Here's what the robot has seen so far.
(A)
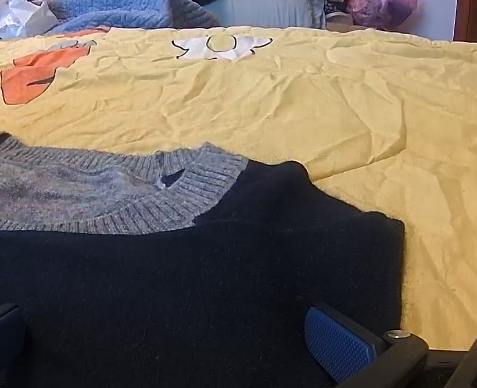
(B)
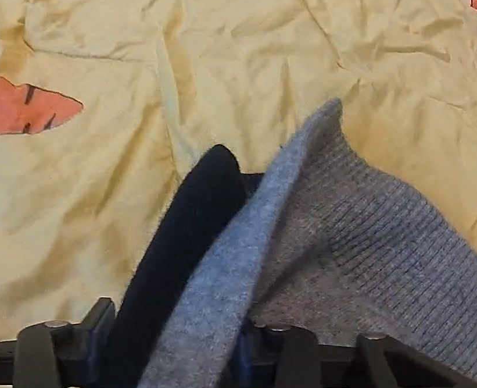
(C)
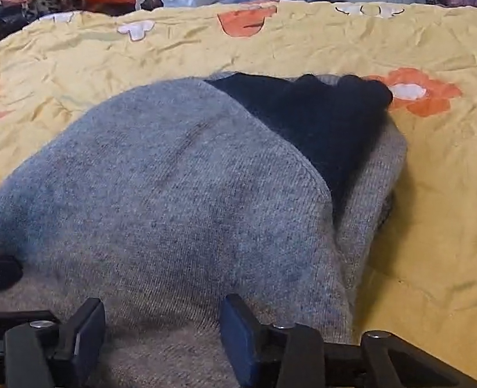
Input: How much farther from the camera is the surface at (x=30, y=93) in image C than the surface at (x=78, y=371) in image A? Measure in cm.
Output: 35.1 centimetres
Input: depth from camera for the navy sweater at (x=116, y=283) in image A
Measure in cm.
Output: approximately 14.9 centimetres
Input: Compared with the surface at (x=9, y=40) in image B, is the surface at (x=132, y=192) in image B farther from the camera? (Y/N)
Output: N
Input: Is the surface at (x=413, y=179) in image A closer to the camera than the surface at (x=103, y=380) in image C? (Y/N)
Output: N
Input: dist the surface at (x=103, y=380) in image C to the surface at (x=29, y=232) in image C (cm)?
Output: approximately 9.5 centimetres
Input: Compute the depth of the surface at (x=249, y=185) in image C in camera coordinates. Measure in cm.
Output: approximately 17.9 centimetres
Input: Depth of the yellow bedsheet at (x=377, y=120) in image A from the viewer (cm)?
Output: approximately 27.7 centimetres
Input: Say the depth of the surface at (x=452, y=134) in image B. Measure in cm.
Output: approximately 23.9 centimetres
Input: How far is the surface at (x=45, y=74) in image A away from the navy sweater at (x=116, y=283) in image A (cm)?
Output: approximately 28.9 centimetres
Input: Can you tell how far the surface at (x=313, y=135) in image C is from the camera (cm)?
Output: approximately 20.5 centimetres
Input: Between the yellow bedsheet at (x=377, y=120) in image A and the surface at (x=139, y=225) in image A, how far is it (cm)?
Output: approximately 17.4 centimetres
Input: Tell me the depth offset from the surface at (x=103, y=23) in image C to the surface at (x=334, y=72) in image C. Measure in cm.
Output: approximately -29.8 centimetres
